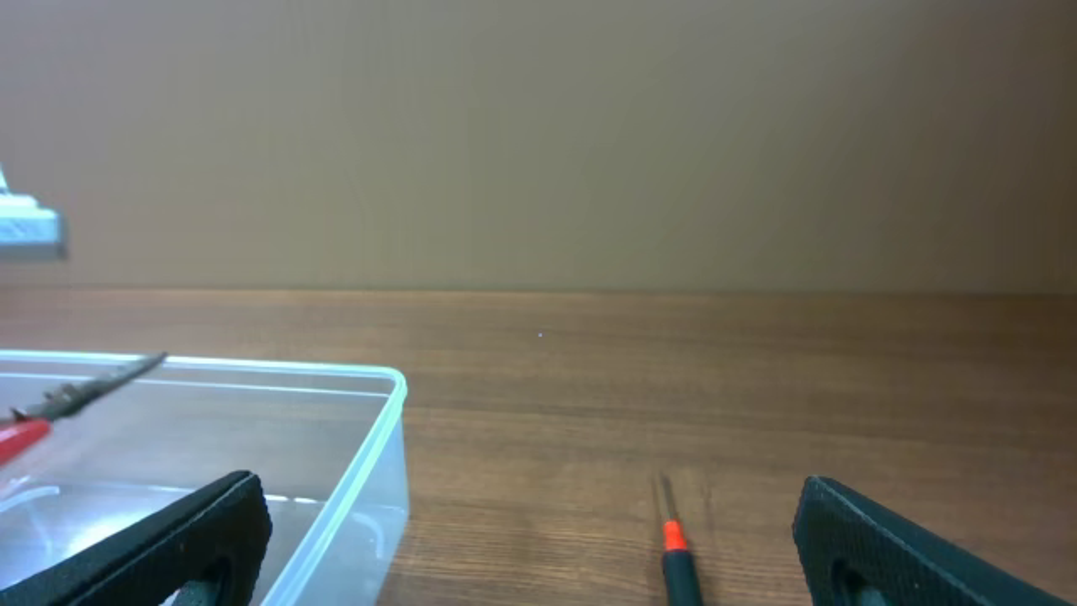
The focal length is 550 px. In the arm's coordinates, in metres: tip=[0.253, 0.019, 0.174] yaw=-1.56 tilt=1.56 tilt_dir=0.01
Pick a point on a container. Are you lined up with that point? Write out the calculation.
Container: pixel (293, 421)
Going straight down, the gripper lands: below the image
Error right in the image ~ -0.158 m
Error up in the image ~ 0.205 m
Image right, in the arm's axes = (cos(yaw), sin(yaw)) = (cos(-1.56), sin(-1.56)) = (0.011, -1.000)
Image up, in the arm's axes = (-sin(yaw), cos(yaw)) = (1.000, 0.011)
Move = error right * image right + error up * image up = -0.158 * (0.011, -1.000) + 0.205 * (1.000, 0.011) = (0.203, 0.160) m
Goal = tip + move = (0.253, 0.019) + (0.203, 0.160) = (0.456, 0.179) m
Distance to move = sqrt(0.203**2 + 0.160**2) = 0.258 m
Lined up (within 0.02 m)? 0.258 >= 0.02, so no
